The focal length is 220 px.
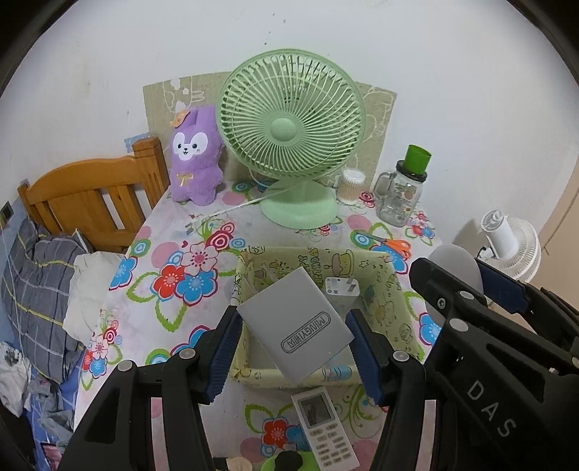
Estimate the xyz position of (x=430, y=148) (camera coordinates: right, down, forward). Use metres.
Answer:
(0.370, -0.282, 0.464)

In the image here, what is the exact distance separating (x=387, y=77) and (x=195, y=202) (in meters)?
0.53

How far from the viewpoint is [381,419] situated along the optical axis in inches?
8.57

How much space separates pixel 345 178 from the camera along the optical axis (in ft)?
1.56

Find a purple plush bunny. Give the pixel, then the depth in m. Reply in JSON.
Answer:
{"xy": [195, 156], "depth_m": 0.403}

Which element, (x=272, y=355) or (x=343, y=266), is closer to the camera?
(x=272, y=355)

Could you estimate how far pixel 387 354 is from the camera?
0.07 meters

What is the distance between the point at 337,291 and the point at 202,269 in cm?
23.0

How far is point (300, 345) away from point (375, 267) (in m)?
0.23

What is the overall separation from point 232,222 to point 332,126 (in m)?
0.28

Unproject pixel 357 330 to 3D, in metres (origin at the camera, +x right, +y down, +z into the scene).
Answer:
(0.030, 0.035, 0.093)

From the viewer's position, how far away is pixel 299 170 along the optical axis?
32.3 centimetres

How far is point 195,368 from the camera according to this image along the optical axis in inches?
2.74

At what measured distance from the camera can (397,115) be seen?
0.41 m

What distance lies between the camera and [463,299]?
0.221 feet

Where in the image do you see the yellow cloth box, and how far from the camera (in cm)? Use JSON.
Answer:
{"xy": [315, 255], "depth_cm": 28.0}

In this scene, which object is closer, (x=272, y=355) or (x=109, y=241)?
(x=272, y=355)

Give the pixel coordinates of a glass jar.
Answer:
(400, 198)

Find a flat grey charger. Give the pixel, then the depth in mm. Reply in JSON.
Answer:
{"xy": [296, 326], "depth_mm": 97}

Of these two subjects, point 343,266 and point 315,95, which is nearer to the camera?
point 315,95

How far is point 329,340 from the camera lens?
0.10 m

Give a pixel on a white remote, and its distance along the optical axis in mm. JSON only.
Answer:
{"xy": [324, 428], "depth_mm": 197}

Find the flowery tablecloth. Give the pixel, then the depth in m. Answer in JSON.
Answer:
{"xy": [174, 268], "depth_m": 0.356}
